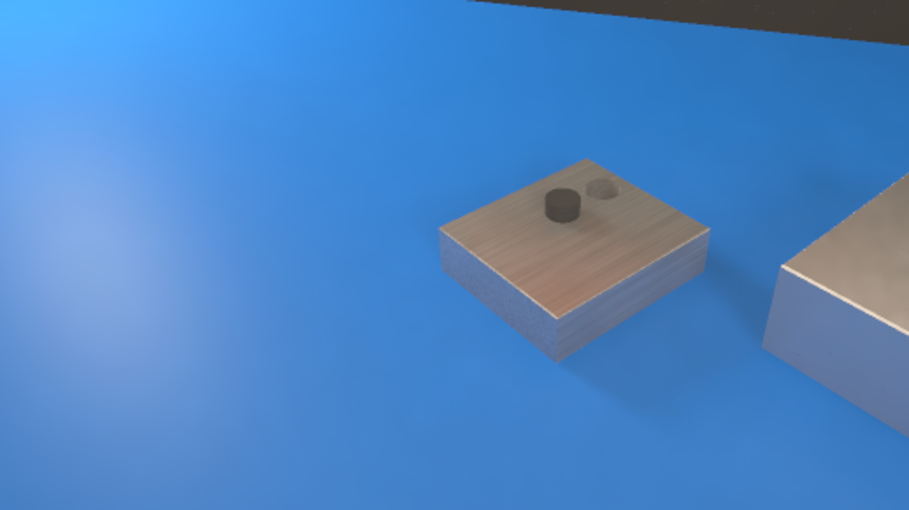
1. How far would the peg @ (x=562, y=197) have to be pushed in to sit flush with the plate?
0.8cm
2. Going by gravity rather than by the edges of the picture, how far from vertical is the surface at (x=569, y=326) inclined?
0 deg
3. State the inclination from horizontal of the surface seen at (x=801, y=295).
90 deg
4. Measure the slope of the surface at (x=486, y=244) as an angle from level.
0 deg
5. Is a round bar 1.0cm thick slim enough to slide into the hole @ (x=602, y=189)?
Yes
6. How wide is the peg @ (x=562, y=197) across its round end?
1.5cm
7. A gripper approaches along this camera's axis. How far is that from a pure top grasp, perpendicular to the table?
52 deg
